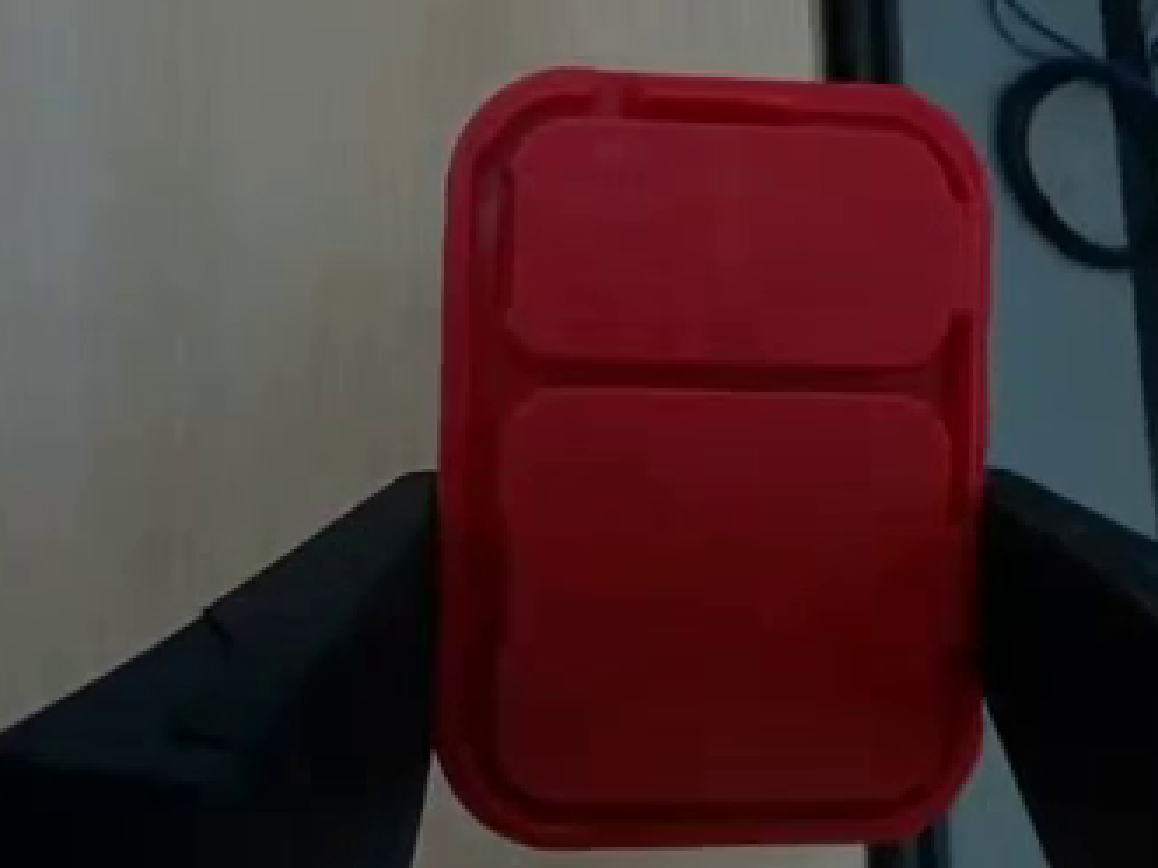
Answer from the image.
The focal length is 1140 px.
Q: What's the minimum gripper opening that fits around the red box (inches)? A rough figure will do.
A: 2 inches
